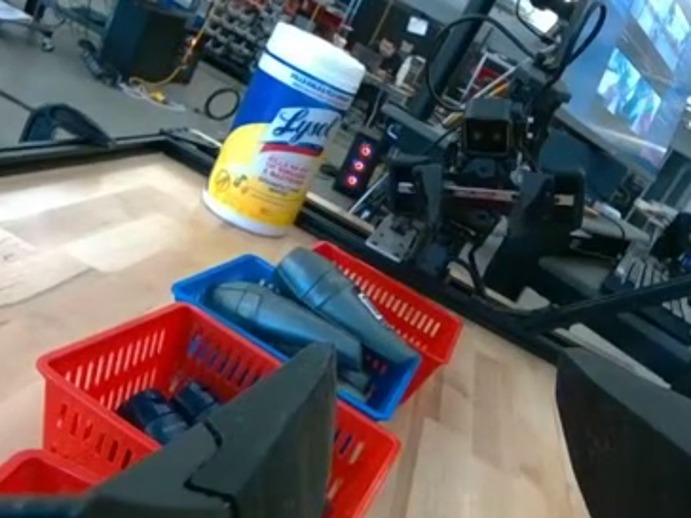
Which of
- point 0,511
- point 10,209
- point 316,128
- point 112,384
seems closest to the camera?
point 0,511

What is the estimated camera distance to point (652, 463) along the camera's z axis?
72 millimetres

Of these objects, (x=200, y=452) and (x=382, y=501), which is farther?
(x=382, y=501)

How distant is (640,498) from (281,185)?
68.3 cm

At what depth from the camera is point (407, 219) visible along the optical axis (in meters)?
0.786

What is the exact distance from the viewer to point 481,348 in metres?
0.666

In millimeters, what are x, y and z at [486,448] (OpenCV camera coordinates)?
(111, 148, 470)

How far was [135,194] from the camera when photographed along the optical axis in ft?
2.191

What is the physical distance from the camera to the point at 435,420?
0.480 m

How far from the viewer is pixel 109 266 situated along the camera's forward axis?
19.87 inches

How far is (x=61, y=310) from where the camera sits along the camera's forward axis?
431 millimetres

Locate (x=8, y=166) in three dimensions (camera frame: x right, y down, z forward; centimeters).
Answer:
(-31.3, -8.7, 59.7)

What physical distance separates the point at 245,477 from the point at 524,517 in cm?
41.0

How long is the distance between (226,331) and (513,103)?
16.12 inches

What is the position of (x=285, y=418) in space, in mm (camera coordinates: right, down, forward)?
(-7, 20, 77)

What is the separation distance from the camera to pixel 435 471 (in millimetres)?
424

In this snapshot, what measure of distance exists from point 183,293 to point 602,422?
333 mm

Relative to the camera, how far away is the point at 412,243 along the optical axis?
2.562 feet

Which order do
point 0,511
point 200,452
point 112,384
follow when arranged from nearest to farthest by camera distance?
1. point 0,511
2. point 200,452
3. point 112,384

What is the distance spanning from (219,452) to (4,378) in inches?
13.70

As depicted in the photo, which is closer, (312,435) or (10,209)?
(312,435)
